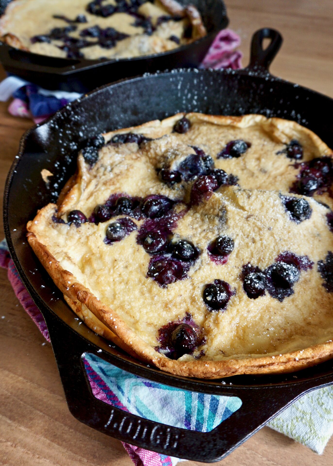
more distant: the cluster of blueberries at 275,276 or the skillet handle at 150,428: The cluster of blueberries.
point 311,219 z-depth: 18 inches.
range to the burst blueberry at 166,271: 17 inches.
